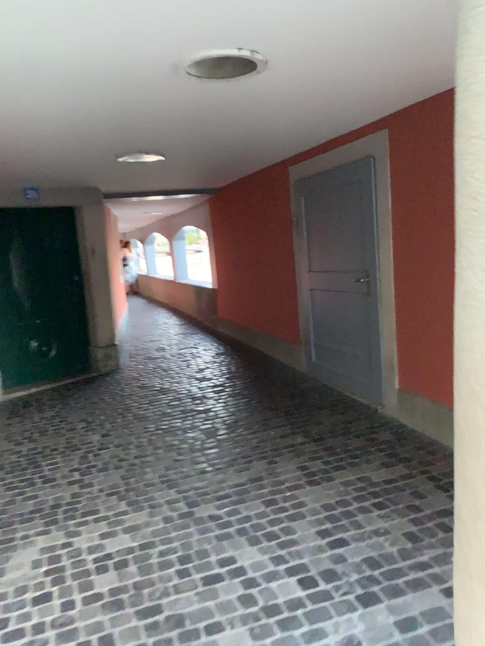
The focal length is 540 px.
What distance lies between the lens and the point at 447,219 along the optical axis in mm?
3160

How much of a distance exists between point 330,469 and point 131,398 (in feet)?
7.47

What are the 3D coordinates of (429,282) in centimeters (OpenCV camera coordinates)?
(119, -21, 341)

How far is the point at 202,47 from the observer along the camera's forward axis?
6.81 ft

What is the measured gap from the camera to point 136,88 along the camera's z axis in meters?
2.49

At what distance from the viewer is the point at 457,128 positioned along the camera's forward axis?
821mm

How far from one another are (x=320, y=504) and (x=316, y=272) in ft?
8.38

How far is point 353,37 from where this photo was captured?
2146 millimetres

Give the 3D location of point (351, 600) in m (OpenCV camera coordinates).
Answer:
(0.43, 1.10, 2.08)

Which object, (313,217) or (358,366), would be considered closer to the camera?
(358,366)

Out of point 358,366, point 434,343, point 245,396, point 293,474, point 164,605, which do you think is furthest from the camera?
point 245,396

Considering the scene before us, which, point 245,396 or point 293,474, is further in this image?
point 245,396

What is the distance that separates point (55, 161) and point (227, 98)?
1.79 meters

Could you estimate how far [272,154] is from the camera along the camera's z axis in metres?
4.73

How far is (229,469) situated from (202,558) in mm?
902

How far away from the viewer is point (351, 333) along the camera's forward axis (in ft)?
14.6

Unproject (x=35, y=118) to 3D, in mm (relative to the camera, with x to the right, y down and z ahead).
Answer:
(-1092, -1046, 2844)

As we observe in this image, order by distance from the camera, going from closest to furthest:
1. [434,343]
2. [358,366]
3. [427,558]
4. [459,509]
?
[459,509]
[427,558]
[434,343]
[358,366]

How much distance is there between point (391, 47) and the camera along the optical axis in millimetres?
2293

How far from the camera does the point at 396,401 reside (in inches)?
157

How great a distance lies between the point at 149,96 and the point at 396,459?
2.48 m

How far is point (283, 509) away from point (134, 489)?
915mm

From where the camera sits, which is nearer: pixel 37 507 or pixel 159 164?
pixel 37 507
